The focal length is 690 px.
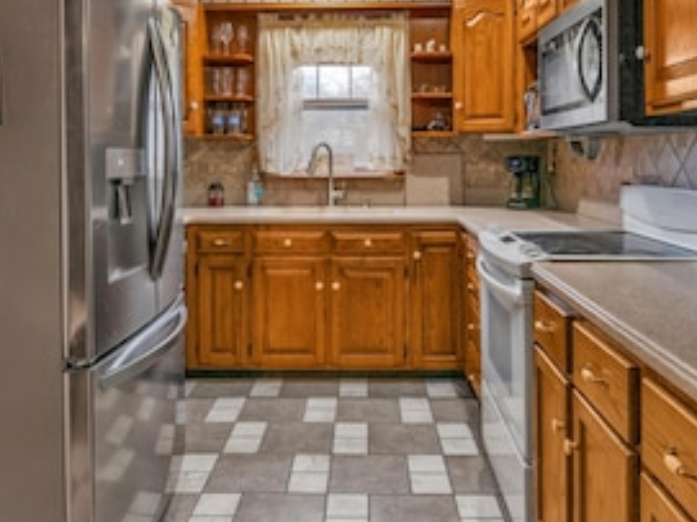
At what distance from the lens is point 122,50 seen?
6.02 feet

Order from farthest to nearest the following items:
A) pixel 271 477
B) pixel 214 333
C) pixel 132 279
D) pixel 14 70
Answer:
pixel 214 333 > pixel 271 477 > pixel 132 279 > pixel 14 70

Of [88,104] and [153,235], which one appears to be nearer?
[88,104]

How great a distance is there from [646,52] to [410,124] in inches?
94.8

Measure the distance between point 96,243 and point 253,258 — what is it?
2070 millimetres

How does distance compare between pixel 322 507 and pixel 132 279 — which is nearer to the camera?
pixel 132 279

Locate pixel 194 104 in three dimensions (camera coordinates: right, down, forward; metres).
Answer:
(-0.91, -0.94, 3.98)

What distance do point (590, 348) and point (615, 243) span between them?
3.45 feet

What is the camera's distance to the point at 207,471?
2849 millimetres

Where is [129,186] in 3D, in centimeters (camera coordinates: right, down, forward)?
(-61, -22, 193)

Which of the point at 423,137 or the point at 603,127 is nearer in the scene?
the point at 603,127

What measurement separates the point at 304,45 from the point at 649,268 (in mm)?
2898

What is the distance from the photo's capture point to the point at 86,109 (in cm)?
169

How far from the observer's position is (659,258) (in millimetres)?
2071

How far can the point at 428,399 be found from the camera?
11.9 feet

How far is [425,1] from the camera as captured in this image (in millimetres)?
4126

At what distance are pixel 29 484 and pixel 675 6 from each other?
2.05m

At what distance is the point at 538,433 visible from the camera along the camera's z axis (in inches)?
83.5

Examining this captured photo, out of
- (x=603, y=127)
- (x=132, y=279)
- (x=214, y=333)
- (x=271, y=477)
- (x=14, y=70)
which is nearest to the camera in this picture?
(x=14, y=70)

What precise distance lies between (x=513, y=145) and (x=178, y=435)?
2757mm

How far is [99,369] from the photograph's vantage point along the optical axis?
184 cm

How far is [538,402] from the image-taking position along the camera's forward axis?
2.11 m

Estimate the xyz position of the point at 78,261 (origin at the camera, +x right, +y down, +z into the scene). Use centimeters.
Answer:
(-67, -1, 174)
